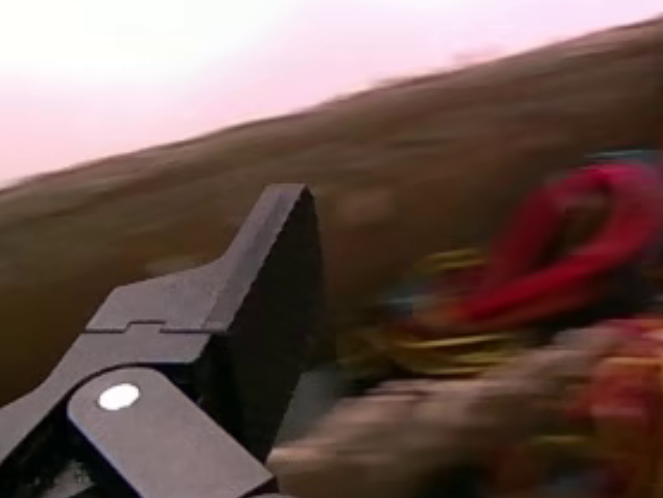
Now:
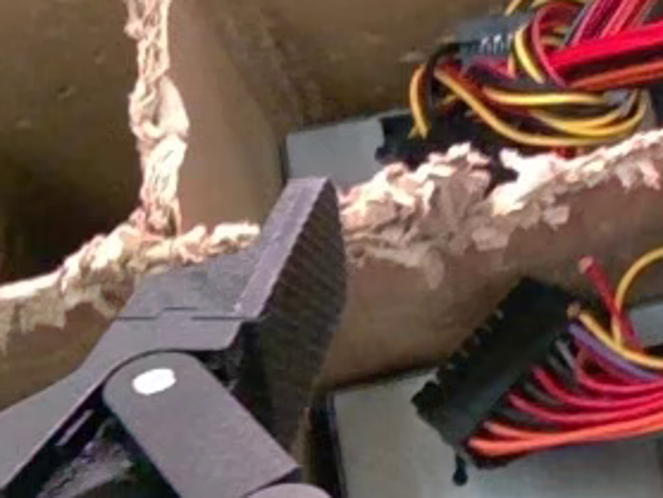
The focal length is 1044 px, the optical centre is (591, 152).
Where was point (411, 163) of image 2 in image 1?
[357, 396]
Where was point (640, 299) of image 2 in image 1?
[531, 474]
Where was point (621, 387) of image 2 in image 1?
out of view
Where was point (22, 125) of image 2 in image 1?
hidden
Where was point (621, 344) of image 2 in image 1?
out of view
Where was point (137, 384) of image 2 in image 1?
on the gripper
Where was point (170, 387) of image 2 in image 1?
on the gripper
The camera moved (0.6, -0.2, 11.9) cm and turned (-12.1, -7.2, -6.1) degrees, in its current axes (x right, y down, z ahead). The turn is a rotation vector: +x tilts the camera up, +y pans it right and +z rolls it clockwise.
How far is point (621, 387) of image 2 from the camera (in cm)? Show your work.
In image 1: out of view, so can't triangulate
Estimated depth ≈ 22.4 cm
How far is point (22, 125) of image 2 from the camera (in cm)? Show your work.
In image 1: hidden, so can't triangulate
Estimated depth ≈ 28.2 cm
